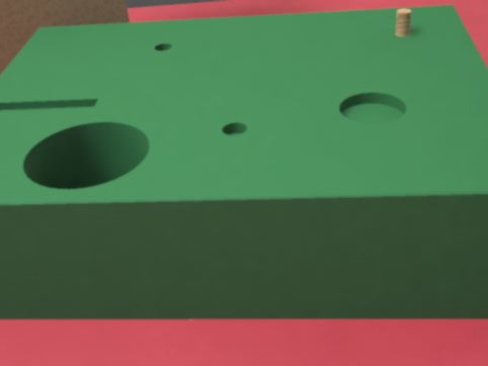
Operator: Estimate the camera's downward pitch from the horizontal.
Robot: 34°
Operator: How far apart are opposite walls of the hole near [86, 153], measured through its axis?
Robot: 4 centimetres
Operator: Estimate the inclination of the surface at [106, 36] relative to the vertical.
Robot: 90°
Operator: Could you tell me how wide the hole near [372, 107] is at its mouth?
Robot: 2 centimetres
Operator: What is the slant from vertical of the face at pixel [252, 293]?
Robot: 0°
